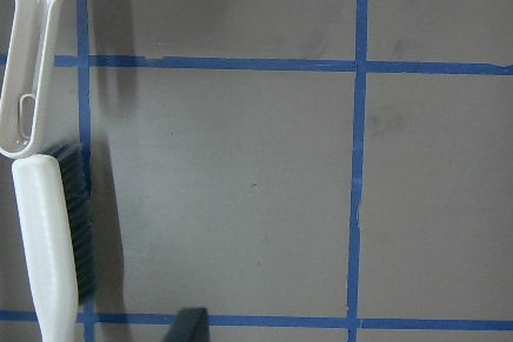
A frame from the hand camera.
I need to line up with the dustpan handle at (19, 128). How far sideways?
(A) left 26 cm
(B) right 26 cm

(A)

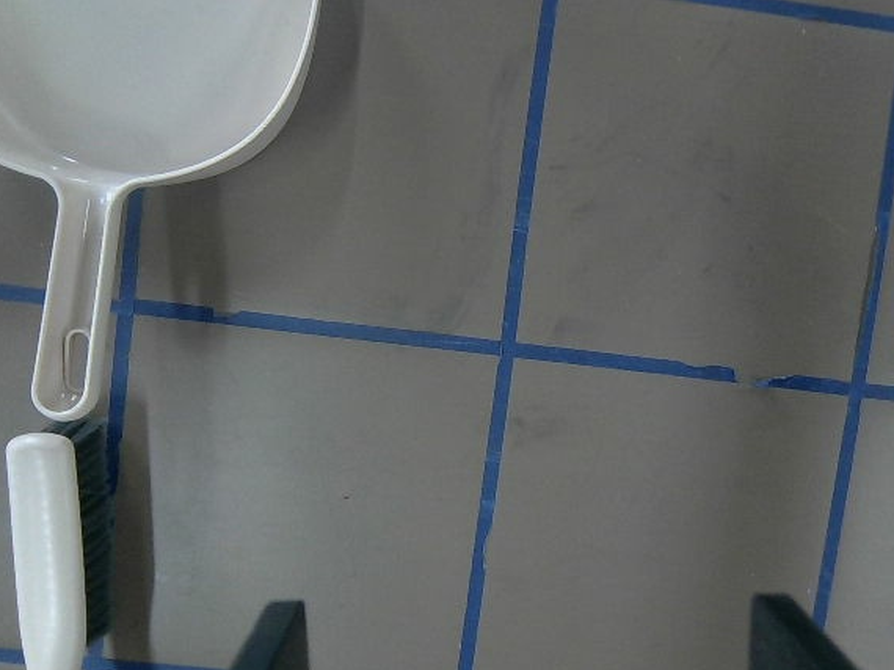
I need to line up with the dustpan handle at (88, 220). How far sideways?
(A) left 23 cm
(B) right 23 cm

(A)

